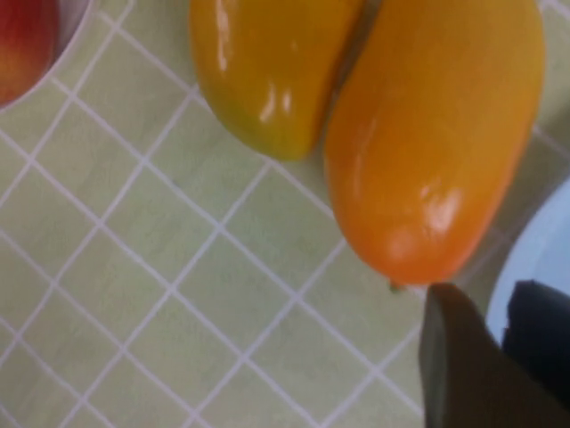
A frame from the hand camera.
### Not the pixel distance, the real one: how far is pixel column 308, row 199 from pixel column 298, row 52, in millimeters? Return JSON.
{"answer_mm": 78}

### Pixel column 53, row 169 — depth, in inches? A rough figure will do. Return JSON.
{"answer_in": 12}

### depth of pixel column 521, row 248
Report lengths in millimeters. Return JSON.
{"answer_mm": 218}

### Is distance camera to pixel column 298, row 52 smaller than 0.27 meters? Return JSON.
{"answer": true}

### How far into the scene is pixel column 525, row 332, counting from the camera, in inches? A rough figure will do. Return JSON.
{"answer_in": 4}

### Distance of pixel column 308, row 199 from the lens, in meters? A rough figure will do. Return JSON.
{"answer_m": 0.27}

